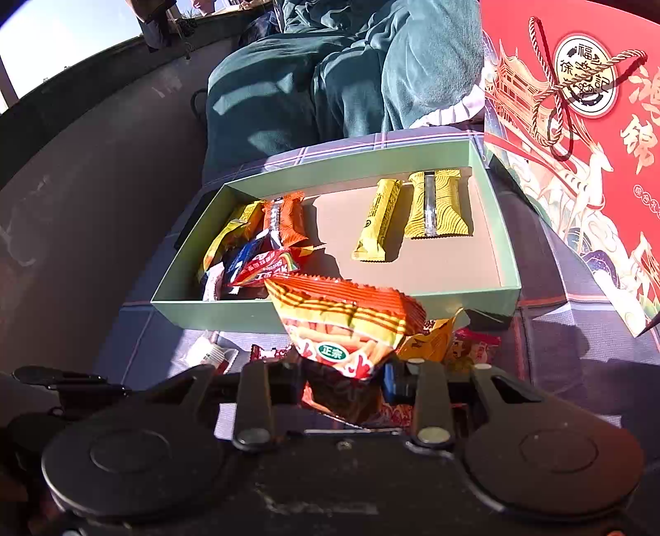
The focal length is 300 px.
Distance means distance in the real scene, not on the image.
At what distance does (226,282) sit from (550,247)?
37.2cm

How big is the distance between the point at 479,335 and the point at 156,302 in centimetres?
34.0

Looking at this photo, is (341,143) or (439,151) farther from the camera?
(341,143)

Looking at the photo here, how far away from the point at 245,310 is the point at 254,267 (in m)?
0.08

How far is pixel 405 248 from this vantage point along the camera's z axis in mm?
333

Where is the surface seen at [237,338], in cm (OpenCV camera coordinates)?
(-11.6, 7.7, 31.9)

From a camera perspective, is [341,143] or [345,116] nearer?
[341,143]

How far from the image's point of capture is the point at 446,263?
0.997ft

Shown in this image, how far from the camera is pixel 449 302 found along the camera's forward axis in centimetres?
22.0

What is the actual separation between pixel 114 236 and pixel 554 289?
3.990 ft

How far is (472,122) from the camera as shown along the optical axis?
46.4 centimetres

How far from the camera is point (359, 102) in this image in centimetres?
58.0

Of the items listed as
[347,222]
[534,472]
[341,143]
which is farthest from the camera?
[341,143]

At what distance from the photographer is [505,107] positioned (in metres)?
0.29

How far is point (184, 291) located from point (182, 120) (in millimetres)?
1232

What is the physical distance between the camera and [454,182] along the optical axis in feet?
1.19

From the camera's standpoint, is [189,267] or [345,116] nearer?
[189,267]

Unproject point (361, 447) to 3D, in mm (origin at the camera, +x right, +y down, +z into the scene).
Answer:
(4, 36, 53)

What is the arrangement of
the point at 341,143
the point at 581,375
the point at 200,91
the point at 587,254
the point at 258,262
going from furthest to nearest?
the point at 200,91 → the point at 341,143 → the point at 258,262 → the point at 587,254 → the point at 581,375

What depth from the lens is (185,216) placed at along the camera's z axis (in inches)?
22.59

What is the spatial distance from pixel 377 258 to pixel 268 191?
0.23 metres

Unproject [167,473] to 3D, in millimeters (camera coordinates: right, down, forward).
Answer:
(-31, 37, 39)

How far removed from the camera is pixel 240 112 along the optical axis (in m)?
0.62
